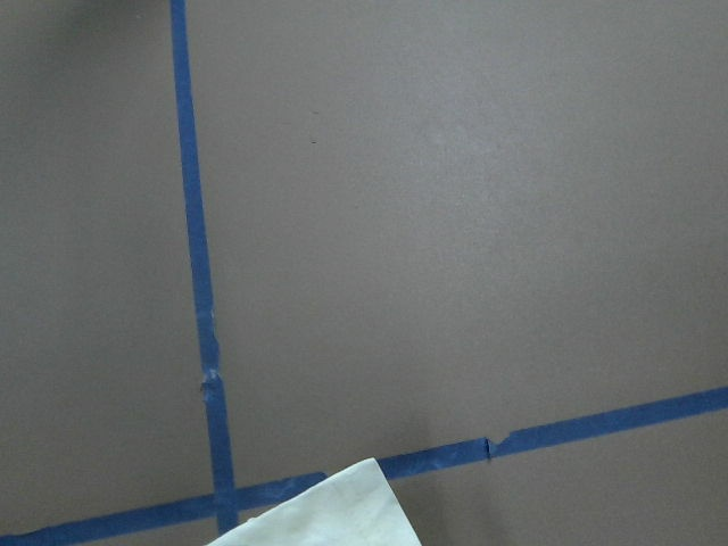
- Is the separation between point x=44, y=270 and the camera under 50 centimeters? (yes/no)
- Yes
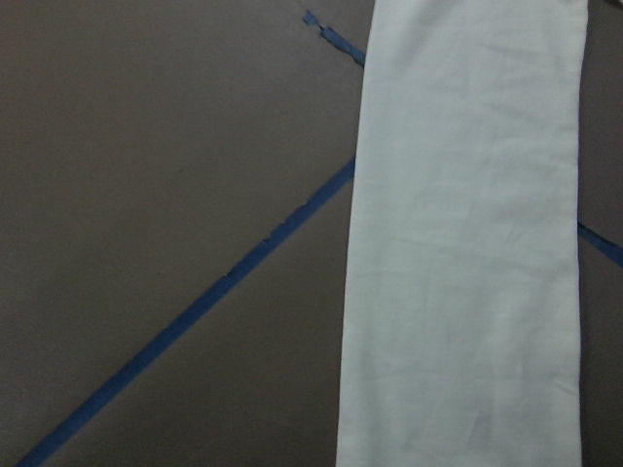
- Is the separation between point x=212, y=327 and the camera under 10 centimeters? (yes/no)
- No
